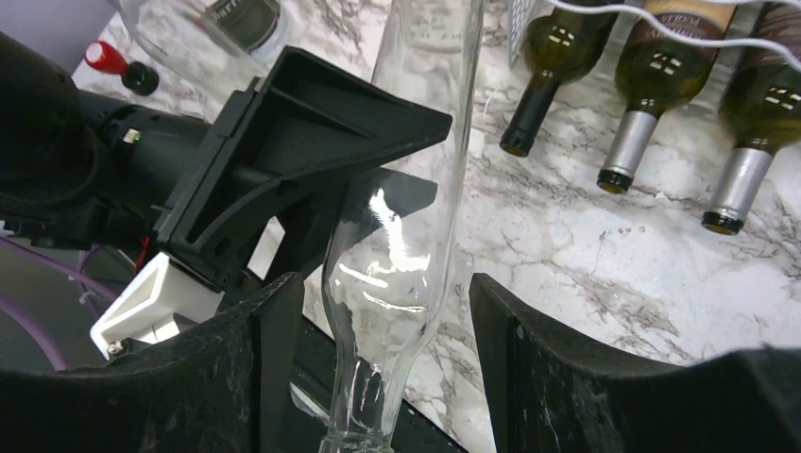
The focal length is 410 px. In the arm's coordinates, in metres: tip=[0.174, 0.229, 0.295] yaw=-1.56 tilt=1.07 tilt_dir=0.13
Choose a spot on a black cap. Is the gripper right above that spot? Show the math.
Black cap: at (724, 226)
Where the gripper would land: (401, 283)
Gap right in the picture: about 0.224 m
Gap up in the picture: about 0.054 m
Picture right, in the arm's axes = (cos(yaw), sin(yaw)) = (cos(-1.56), sin(-1.56)) = (0.011, -1.000)
Picture up, in the arm's axes = (-sin(yaw), cos(yaw)) = (1.000, 0.011)
Move = gap right * picture right + gap up * picture up = 0.224 * (0.011, -1.000) + 0.054 * (1.000, 0.011) = (0.056, -0.223) m
Goal = tip + move = (0.174, 0.229) + (0.056, -0.223) = (0.230, 0.006) m
Distance to move = sqrt(0.056^2 + (-0.223)^2) = 0.230 m
Lined up (within 0.02 m)? 0.230 >= 0.02, so no
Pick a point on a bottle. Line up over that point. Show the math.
Bottle: at (663, 65)
Where the gripper would land: (401, 283)
Gap right in the picture: about 0.185 m
Gap up in the picture: about 0.189 m
Picture right, in the arm's axes = (cos(yaw), sin(yaw)) = (cos(-1.56), sin(-1.56)) = (0.011, -1.000)
Picture up, in the arm's axes = (-sin(yaw), cos(yaw)) = (1.000, 0.011)
Move = gap right * picture right + gap up * picture up = 0.185 * (0.011, -1.000) + 0.189 * (1.000, 0.011) = (0.191, -0.183) m
Goal = tip + move = (0.174, 0.229) + (0.191, -0.183) = (0.365, 0.046) m
Distance to move = sqrt(0.191^2 + (-0.183)^2) = 0.265 m
Lined up before the move (within 0.02 m)? 0.265 >= 0.02, so no
